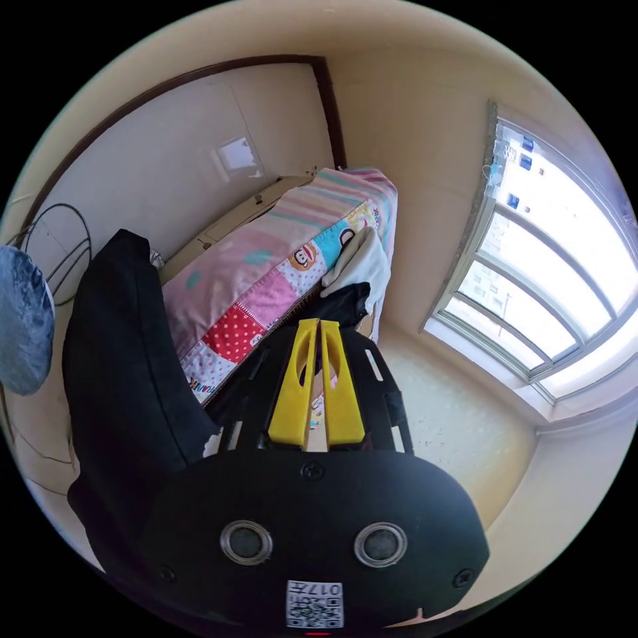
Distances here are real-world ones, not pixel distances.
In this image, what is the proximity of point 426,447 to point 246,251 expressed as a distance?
1903 millimetres

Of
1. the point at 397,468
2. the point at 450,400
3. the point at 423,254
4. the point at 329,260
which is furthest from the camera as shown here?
the point at 450,400

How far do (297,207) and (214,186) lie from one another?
0.476 m

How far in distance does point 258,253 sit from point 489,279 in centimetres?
147.7

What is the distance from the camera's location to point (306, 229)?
45.6 centimetres

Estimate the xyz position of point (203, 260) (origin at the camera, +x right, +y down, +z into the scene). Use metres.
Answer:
(-0.347, -0.183, 0.462)

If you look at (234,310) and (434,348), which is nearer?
(234,310)

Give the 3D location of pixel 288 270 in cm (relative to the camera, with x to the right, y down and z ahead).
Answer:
(-8.3, -12.8, 43.1)

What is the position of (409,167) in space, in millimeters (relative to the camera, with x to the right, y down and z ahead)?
(425, -774, 677)

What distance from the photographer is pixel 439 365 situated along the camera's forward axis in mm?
1712

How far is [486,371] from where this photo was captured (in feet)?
4.488

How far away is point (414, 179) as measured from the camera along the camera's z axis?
0.711 metres

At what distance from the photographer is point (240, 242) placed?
46.1 cm

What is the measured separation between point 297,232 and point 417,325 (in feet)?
5.199

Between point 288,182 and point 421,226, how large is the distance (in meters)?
0.760

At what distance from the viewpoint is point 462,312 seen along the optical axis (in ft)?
4.854

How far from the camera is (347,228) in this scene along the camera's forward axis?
486 mm

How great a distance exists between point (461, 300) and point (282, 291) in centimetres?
156.0

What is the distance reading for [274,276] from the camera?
1.363 ft

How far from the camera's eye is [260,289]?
15.88 inches

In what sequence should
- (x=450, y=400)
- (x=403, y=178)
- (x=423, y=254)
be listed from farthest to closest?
(x=450, y=400), (x=423, y=254), (x=403, y=178)

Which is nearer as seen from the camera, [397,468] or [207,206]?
[397,468]

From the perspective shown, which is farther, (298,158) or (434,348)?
(434,348)
